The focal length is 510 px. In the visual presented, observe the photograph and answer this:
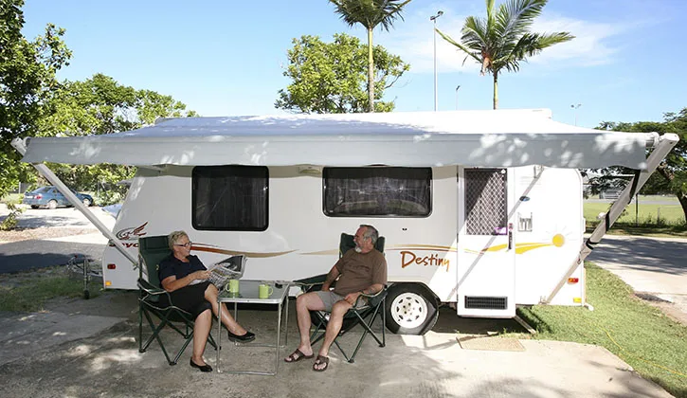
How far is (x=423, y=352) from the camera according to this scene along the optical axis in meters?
4.57

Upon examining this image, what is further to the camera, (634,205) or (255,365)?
(634,205)

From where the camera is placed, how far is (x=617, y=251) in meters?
12.3

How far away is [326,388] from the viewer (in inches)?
147

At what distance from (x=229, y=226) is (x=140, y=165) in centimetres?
155

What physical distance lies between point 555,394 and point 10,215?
584 inches

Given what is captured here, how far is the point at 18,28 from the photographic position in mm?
6414

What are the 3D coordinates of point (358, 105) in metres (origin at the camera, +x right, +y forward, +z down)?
(0.55, 18.44, -3.40)

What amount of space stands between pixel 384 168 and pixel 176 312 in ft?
7.82

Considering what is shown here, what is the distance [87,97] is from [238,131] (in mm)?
13609

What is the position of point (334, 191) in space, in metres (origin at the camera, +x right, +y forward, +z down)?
(-0.09, 5.22, -0.07)

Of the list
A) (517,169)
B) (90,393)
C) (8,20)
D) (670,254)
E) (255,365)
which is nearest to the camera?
(90,393)

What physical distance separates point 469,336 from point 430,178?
1.64 metres

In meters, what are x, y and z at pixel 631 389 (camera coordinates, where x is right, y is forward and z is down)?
(2.14, 3.75, 1.42)

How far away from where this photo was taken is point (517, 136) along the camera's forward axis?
373 centimetres

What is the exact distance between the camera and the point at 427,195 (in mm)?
5105

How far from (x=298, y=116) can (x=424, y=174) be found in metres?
1.78

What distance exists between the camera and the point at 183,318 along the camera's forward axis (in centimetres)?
421

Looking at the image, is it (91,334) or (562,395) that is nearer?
(562,395)

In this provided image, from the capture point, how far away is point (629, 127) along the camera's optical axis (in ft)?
61.3

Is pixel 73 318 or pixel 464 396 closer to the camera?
pixel 464 396

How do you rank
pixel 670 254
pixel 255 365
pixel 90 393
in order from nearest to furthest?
1. pixel 90 393
2. pixel 255 365
3. pixel 670 254

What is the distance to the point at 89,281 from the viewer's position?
7.26 m
